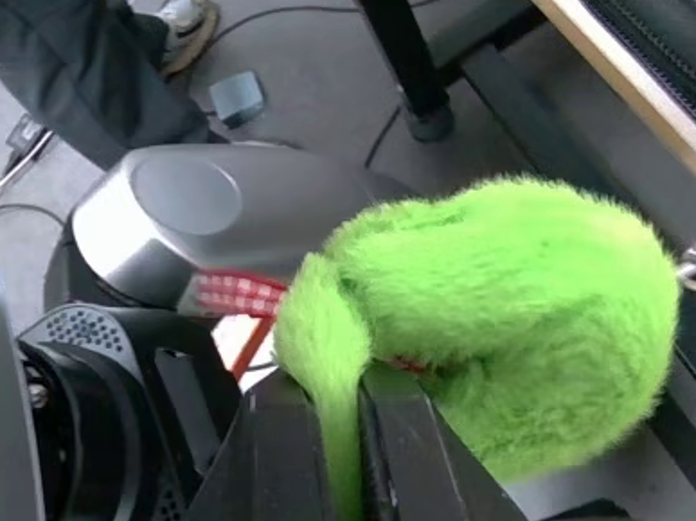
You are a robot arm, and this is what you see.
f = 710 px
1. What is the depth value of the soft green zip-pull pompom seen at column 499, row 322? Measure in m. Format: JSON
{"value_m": 0.094}
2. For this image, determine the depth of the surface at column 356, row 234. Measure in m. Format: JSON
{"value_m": 0.093}
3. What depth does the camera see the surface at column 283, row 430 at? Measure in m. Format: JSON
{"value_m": 0.072}
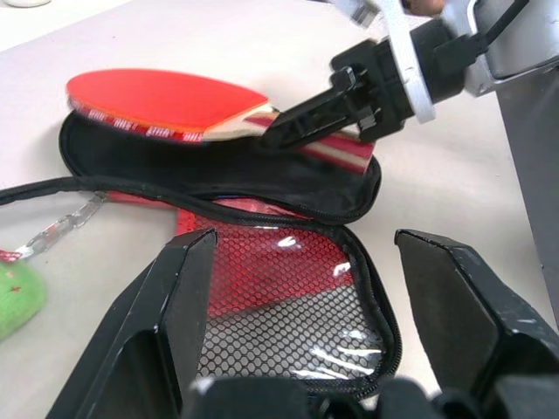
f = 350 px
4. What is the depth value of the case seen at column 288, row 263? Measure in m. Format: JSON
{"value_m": 0.214}
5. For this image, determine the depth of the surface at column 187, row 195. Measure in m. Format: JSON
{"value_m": 0.232}
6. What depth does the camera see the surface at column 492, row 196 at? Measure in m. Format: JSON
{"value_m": 0.284}
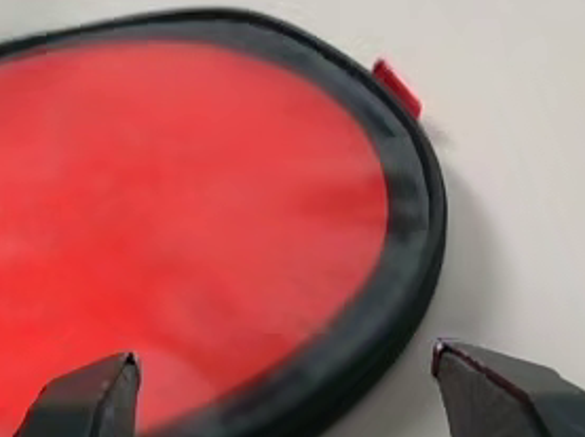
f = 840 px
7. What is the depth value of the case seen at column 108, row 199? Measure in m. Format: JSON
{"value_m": 0.221}
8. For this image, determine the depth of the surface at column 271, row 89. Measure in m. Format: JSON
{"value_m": 0.252}
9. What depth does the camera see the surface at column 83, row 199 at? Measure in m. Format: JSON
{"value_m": 0.221}
